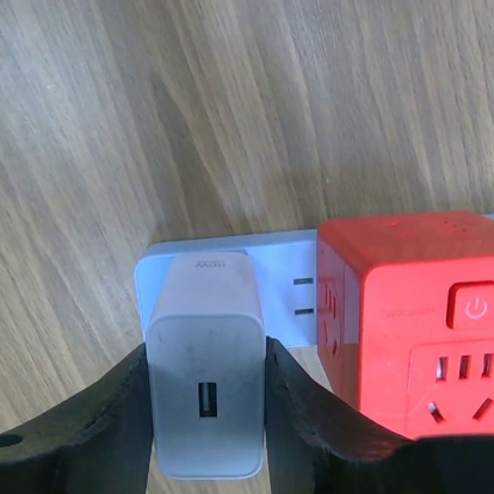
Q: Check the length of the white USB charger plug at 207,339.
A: 7.3 cm.
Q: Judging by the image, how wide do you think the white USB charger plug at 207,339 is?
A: 3.1 cm.
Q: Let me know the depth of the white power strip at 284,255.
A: 17.9 cm.
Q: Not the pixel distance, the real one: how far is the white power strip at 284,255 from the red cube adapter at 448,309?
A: 6.8 cm.
